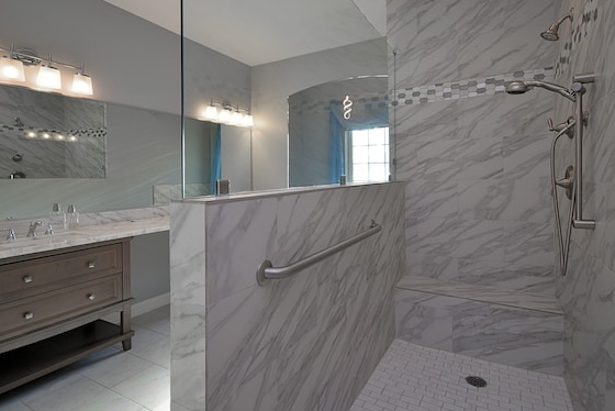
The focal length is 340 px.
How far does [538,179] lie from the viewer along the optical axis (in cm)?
228

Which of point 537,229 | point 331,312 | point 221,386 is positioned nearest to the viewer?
point 221,386

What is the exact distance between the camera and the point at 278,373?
1170 mm

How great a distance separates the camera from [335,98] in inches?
77.4

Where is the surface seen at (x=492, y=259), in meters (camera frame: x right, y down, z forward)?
(1.36, 0.40, 2.46)

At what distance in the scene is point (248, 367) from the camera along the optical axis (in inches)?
40.7

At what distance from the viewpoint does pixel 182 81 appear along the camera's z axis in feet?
3.57

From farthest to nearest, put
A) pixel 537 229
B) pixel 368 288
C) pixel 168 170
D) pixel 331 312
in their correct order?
pixel 168 170
pixel 537 229
pixel 368 288
pixel 331 312

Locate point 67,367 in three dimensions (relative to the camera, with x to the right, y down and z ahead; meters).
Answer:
(-1.48, 1.00, 2.14)

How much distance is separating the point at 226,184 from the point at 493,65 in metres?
2.23

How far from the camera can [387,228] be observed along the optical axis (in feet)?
7.50

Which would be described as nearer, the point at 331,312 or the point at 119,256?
the point at 331,312

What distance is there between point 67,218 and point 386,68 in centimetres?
255

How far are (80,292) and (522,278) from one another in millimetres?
2888

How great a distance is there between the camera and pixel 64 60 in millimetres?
2480

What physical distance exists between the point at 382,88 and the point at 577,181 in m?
1.42

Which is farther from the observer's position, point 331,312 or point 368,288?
point 368,288

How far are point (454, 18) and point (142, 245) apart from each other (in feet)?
10.3

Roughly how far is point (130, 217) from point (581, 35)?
3.18 metres

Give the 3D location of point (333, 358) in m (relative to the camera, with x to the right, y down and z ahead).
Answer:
(0.12, 0.69, 1.54)

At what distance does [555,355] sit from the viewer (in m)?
1.98

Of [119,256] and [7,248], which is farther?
[119,256]

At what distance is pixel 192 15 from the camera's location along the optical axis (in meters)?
1.12
